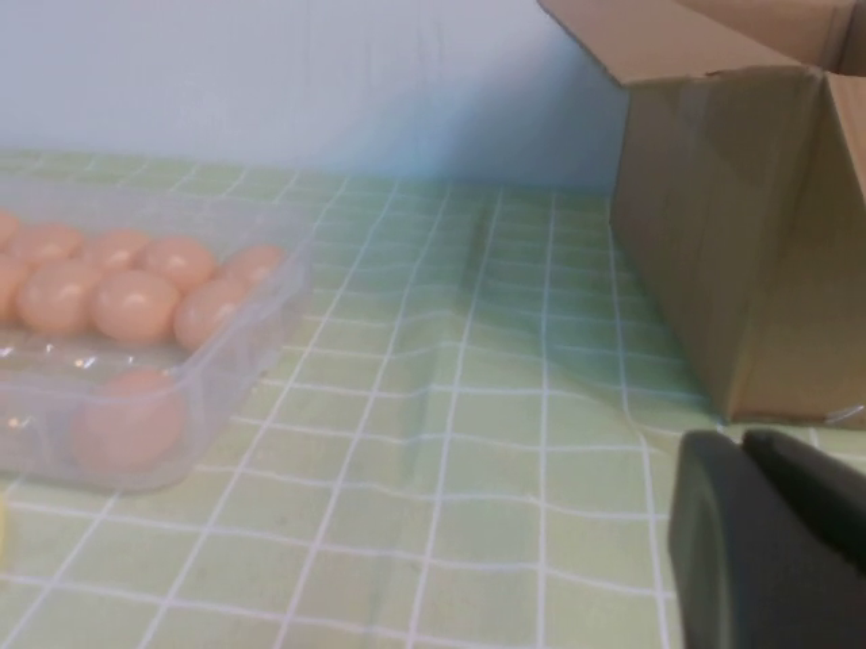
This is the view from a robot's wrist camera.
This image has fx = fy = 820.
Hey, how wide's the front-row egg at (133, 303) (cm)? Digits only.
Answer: 4.1
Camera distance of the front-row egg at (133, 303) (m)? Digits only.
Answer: 0.429
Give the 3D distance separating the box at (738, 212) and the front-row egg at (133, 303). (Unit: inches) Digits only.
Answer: 12.1
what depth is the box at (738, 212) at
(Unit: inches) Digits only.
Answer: 15.7
